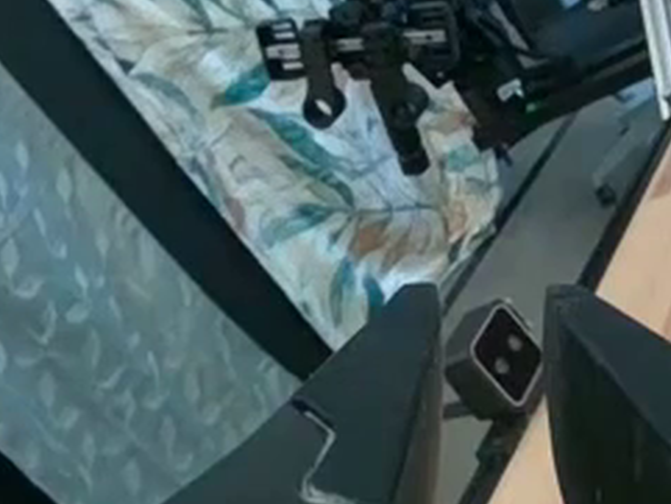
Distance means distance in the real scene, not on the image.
Straight-line distance, the spot at pixel (655, 34) to the spot at pixel (263, 402): 192 cm.
The z-distance from the camera to the spot at pixel (23, 68) is 244 cm.
The direct distance between the spot at pixel (23, 68) and the spot at pixel (324, 391) works out to 255 cm.
